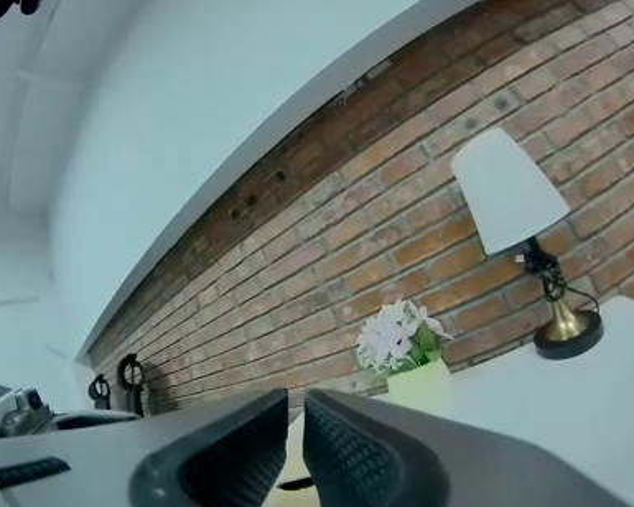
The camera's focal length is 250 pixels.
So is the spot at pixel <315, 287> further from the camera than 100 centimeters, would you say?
no
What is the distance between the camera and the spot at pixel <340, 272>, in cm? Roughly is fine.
61
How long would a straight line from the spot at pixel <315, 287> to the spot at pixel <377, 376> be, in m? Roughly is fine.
0.27
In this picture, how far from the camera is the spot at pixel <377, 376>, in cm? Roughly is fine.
56
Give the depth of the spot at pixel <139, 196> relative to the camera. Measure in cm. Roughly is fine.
77
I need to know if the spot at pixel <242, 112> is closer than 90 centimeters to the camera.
yes
